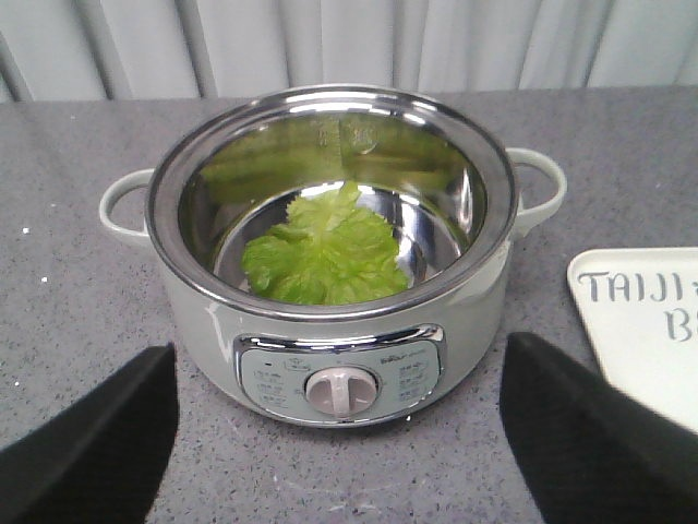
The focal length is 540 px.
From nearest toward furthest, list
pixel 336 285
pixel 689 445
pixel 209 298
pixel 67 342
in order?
1. pixel 689 445
2. pixel 209 298
3. pixel 336 285
4. pixel 67 342

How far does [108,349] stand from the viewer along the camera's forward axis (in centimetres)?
42.6

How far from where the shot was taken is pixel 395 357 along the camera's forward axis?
0.284 m

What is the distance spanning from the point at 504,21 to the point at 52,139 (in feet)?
1.822

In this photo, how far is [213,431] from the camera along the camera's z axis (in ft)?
1.217

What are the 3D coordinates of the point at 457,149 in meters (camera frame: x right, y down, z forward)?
(0.088, -0.064, 0.386)

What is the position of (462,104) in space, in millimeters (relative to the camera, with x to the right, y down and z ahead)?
(158, -166, 665)

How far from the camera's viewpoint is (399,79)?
2.279 feet

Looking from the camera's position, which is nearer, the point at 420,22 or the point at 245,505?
the point at 245,505

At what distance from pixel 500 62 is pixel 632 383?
435 mm

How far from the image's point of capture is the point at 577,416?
85mm

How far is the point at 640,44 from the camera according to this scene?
2.073 feet

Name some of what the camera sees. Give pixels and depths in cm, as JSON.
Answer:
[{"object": "steel pot", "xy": [339, 377], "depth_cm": 28.2}, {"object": "grey table", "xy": [65, 284], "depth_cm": 47.9}, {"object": "lettuce leaf", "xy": [328, 254], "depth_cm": 39.1}]

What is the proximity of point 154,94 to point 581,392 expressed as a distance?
71.3 cm

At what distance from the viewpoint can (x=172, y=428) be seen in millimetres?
109

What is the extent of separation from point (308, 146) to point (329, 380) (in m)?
0.220

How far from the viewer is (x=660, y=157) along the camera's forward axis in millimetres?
564

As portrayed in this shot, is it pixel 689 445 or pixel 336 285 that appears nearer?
pixel 689 445
